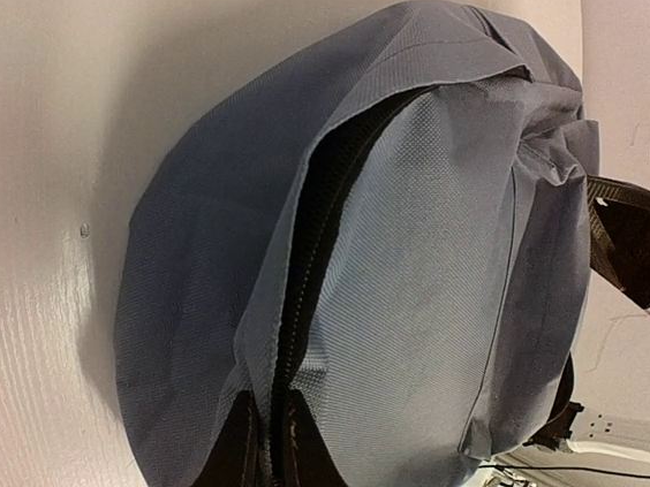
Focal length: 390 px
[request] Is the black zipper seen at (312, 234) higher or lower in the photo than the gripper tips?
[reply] higher
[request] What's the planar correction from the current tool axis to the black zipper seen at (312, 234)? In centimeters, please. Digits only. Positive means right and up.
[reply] (0.8, 4.5)
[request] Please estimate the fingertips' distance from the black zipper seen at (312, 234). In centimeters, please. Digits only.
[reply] 4.7
